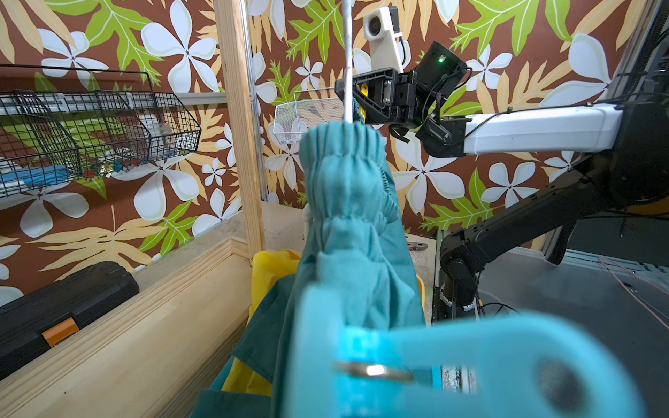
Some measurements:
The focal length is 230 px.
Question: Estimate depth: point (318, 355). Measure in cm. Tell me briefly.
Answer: Point (318, 355) is at a depth of 7.5 cm.

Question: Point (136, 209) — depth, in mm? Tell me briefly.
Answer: From where the picture was taken, point (136, 209) is about 616 mm away.

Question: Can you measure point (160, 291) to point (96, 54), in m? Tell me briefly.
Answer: The distance from point (160, 291) to point (96, 54) is 0.487 m.

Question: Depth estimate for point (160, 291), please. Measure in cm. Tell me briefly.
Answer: From the viewpoint of this photo, point (160, 291) is 49.8 cm away.

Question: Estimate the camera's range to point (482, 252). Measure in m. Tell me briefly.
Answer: Point (482, 252) has a depth from the camera of 0.445 m.

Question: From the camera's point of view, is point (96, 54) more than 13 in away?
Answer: Yes.

